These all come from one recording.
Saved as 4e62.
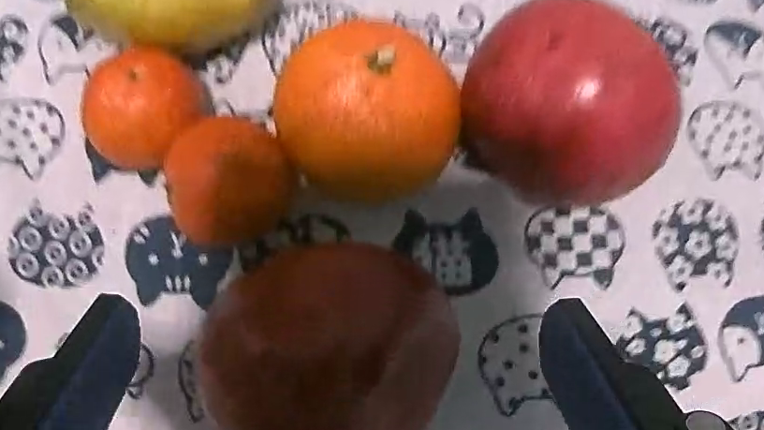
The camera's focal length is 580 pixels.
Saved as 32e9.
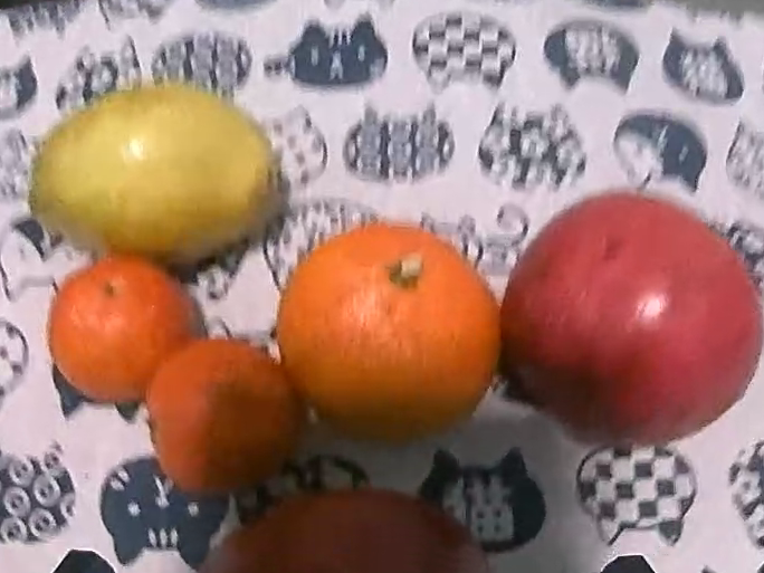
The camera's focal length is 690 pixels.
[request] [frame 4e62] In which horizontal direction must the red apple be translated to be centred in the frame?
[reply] Left
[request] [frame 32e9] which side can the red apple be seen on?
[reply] Right
